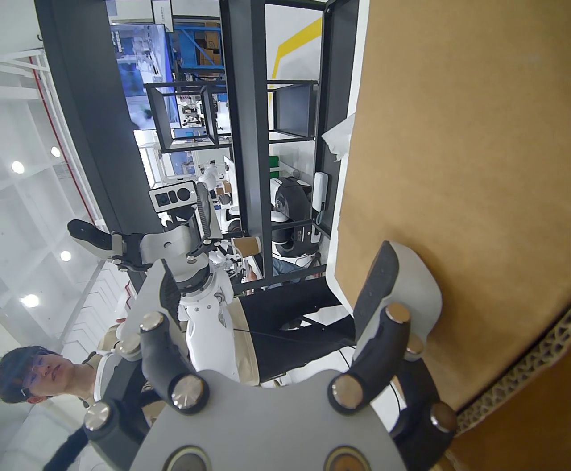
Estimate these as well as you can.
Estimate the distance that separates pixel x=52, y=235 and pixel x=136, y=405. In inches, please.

Approx. 190.9 inches.

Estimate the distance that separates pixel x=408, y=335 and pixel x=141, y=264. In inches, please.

Approx. 9.8 inches.

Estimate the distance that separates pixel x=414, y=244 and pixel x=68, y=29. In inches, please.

Approx. 24.4 inches.

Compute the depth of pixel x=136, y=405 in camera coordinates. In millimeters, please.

Approx. 68 millimeters.

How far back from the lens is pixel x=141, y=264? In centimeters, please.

Approx. 23.0 centimeters.

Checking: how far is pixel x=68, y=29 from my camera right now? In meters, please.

Approx. 0.322 meters.

